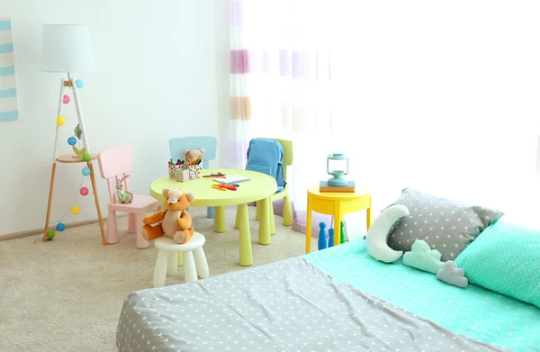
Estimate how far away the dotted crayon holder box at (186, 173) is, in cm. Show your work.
Edges: (168, 172), (200, 172)
Actual size ≈ 20.6 cm
Apparent size = 200 − 168 = 32 px
Focal length ≈ 590 px
Depth = focal length × actual size ÷ apparent size = 590 × 20.6 ÷ 32 = 379.8 cm
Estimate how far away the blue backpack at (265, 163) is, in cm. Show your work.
Edges: (277, 140), (277, 192)
Actual size ≈ 36.5 cm
Apparent size = 192 − 140 = 52 px
Depth = focal length × actual size ÷ apparent size = 590 × 36.5 ÷ 52 = 414.1 cm
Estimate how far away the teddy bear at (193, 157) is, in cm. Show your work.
Edges: (182, 153), (204, 153)
Actual size ≈ 15.2 cm
Apparent size = 204 − 182 = 22 px
Depth = focal length × actual size ÷ apparent size = 590 × 15.2 ÷ 22 = 407.6 cm
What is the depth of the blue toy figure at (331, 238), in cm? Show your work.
Edges: (331, 227), (330, 247)
Actual size ≈ 10.6 cm
Apparent size = √((331 − 330)² + (247 − 227)²) = 20 px
Depth = focal length × actual size ÷ apparent size = 590 × 10.6 ÷ 20 = 312.7 cm
